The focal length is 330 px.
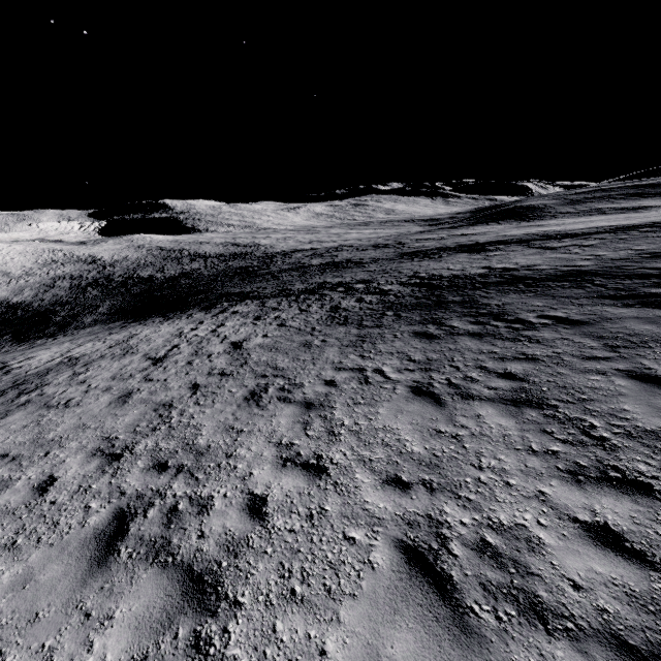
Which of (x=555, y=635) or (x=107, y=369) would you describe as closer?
(x=555, y=635)

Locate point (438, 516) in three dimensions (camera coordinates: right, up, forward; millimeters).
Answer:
(1329, -2296, 4070)

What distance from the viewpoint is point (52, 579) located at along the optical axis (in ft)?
12.8

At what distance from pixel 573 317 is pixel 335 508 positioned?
9472 mm

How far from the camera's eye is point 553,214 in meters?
62.9

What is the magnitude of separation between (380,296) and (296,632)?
1644 centimetres

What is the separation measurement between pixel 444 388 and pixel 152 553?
5.86 m

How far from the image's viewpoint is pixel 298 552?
3.84m

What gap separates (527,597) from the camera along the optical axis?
307cm

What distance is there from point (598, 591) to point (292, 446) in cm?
430

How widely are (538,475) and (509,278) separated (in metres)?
13.9

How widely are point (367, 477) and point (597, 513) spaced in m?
2.76

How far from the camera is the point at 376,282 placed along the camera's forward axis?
2369 cm

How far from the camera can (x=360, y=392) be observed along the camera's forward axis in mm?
7676

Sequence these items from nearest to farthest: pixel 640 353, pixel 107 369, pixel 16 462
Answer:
pixel 16 462
pixel 640 353
pixel 107 369

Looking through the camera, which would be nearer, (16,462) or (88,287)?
(16,462)

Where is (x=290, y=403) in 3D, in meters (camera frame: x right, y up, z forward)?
(-0.93, -1.70, 7.70)

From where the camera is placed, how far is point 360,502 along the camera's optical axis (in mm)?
4461

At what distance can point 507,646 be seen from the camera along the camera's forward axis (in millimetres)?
2734

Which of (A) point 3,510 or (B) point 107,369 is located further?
(B) point 107,369

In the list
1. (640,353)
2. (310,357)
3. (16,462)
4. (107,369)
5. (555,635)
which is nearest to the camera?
(555,635)

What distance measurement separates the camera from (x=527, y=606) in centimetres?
300

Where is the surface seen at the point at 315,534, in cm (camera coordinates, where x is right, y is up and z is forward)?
(-18, -250, 405)
